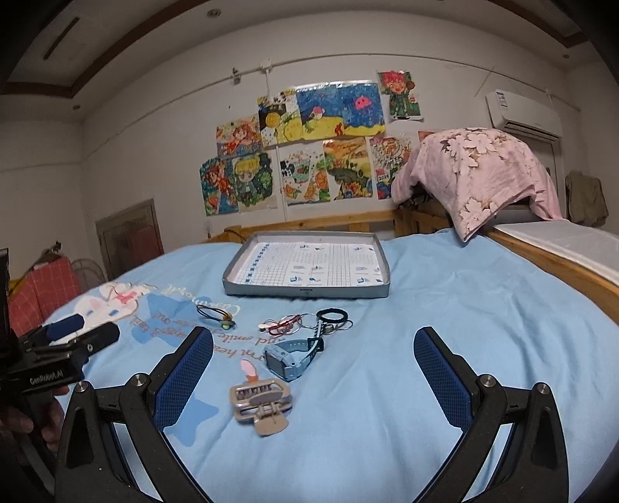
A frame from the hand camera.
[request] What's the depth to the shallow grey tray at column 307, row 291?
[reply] 463 millimeters
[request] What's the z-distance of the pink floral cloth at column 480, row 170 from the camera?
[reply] 525 millimeters
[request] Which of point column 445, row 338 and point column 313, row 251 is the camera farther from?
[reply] Point column 313, row 251
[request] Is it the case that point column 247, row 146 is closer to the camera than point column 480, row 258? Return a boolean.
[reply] False
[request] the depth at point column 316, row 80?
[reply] 1159 millimeters
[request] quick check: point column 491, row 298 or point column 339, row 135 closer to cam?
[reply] Point column 491, row 298
